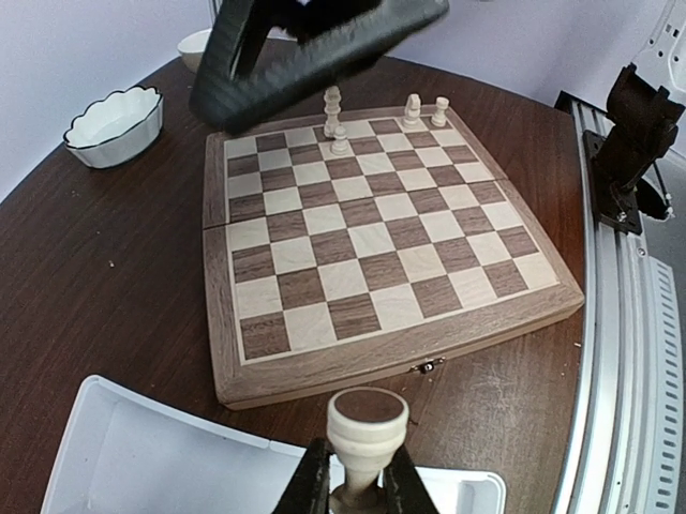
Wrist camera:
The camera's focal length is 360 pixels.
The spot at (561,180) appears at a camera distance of 37.4 cm.
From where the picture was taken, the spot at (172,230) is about 30.8 cm away.
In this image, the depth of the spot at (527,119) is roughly 45.0 cm.
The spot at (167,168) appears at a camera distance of 35.8 cm.
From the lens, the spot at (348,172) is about 32.1 cm away.
